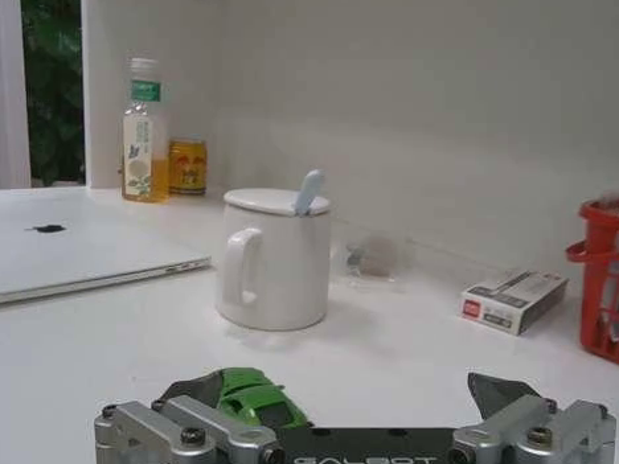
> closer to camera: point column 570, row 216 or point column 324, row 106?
I'd say point column 570, row 216.
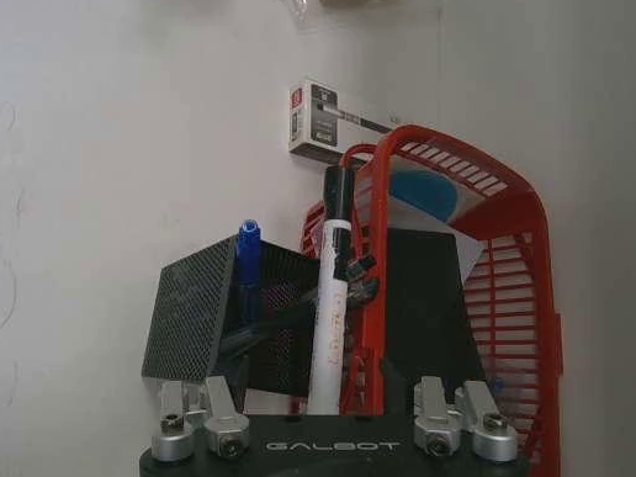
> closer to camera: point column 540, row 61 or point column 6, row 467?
I'd say point column 6, row 467.
